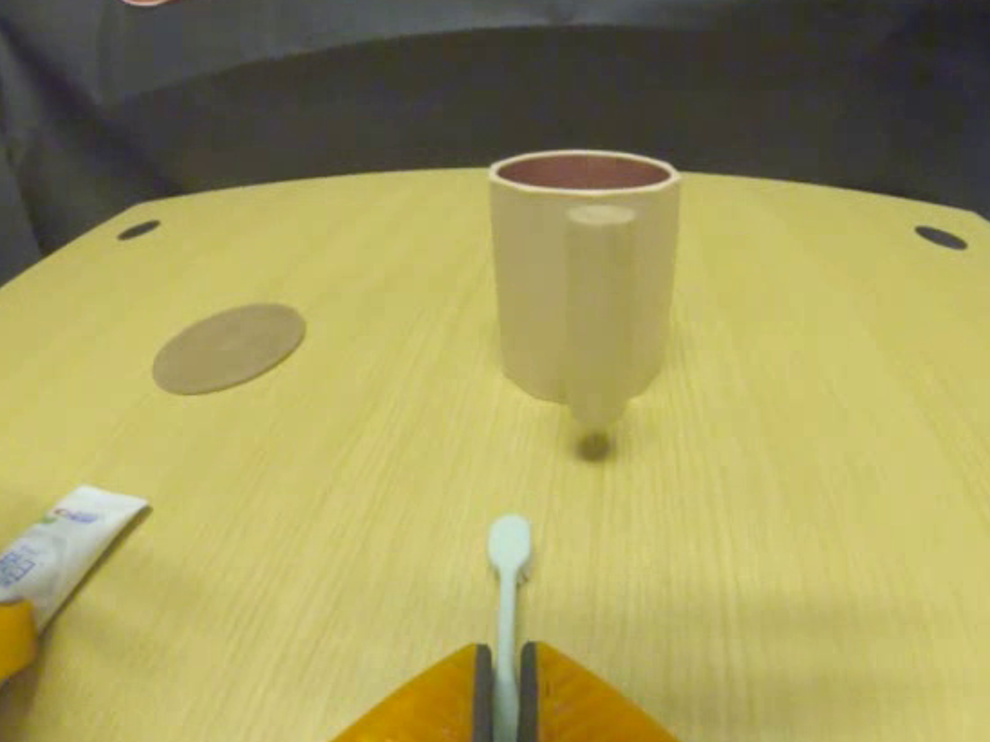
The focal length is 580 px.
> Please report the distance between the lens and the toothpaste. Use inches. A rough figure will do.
7 inches
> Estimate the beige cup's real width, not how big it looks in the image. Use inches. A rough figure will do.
3 inches
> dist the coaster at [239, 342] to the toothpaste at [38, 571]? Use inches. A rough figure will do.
8 inches
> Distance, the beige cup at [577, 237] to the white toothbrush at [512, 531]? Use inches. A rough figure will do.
4 inches
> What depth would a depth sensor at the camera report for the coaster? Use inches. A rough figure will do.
12 inches
